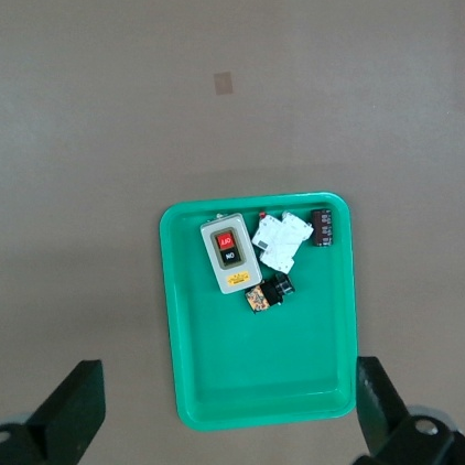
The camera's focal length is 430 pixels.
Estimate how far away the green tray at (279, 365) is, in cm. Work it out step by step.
True span ≈ 33.2 cm
Edges: (252, 197), (271, 424)
Span in the image = sqrt((271 - 252)^2 + (424 - 197)^2) = 228 px
Depth = focal length * true span / span in the image = 430 * 33.2 / 228 = 62.6 cm
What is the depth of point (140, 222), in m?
0.609
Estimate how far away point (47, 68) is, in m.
0.581
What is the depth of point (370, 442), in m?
0.129
